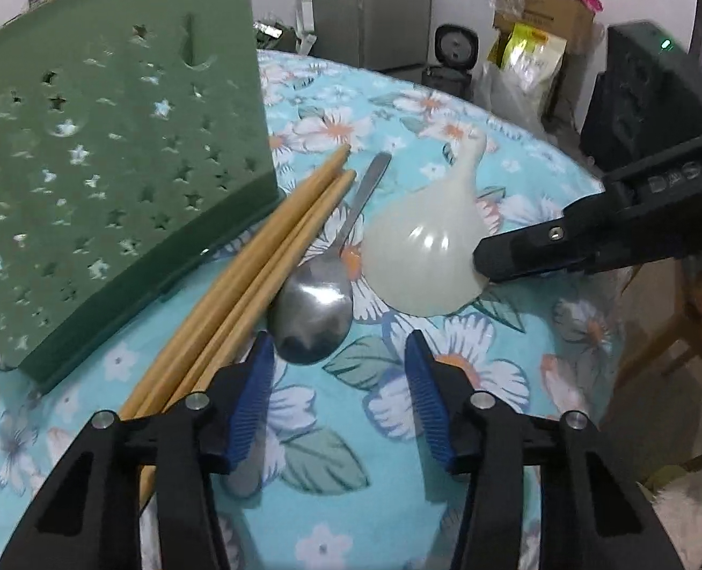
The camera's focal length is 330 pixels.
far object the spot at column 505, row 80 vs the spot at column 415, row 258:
spot at column 505, row 80
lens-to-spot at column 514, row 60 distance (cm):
112.0
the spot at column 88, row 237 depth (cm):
10.3
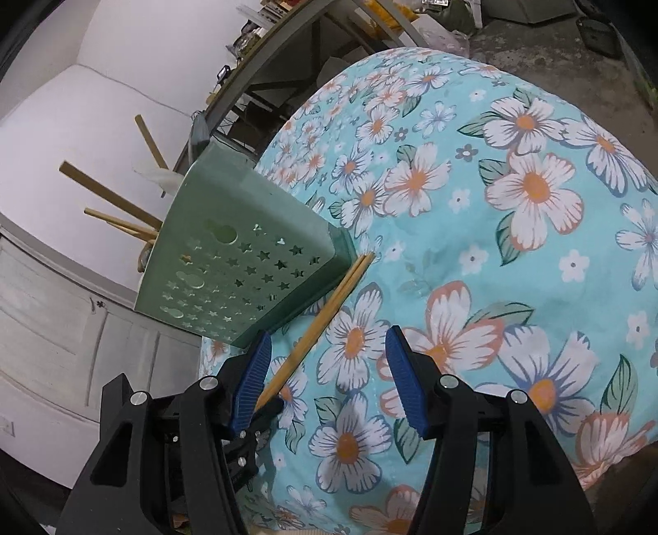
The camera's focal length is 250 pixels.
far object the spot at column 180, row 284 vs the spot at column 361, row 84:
spot at column 361, row 84
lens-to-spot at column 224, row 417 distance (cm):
6.7
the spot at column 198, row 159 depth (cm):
12.7
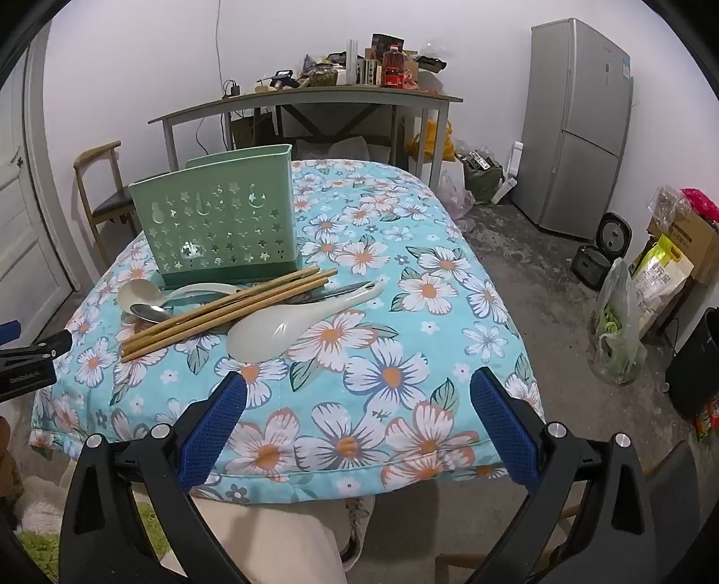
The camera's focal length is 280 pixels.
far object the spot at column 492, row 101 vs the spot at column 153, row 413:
spot at column 492, row 101
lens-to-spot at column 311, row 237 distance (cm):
37.8
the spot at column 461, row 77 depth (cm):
150.9
